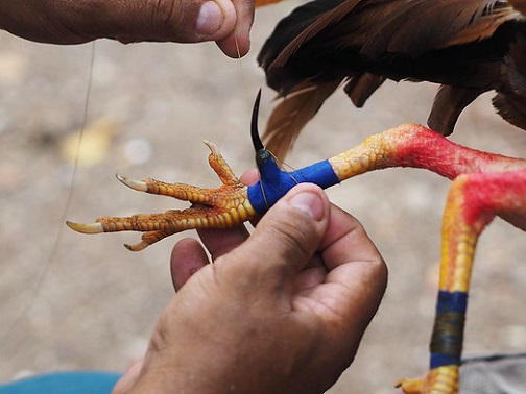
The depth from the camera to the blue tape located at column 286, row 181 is 65 cm.
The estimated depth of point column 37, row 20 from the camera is 74 cm.
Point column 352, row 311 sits 61 cm from the camera.
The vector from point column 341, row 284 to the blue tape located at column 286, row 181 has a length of 7 cm.
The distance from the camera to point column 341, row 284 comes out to 62 cm.
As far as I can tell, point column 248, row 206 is 66 cm from the camera.
